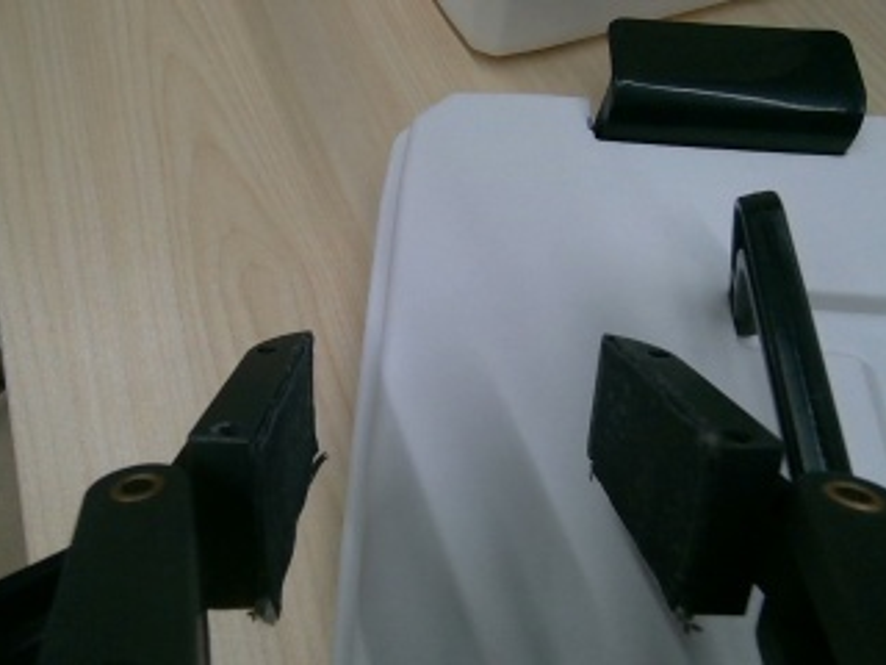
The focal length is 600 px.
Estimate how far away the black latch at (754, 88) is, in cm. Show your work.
Physical size ≈ 6.6 cm
Opposite edges: (610, 79), (864, 95)
Size in the image = √((864 - 610)² + (95 - 79)²) = 255 px
Distance from the camera = focal length · physical size / size in the image = 600 · 6.6 / 255 = 15.5 cm
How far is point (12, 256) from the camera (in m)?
0.178
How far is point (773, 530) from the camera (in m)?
0.068
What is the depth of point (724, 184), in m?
0.158
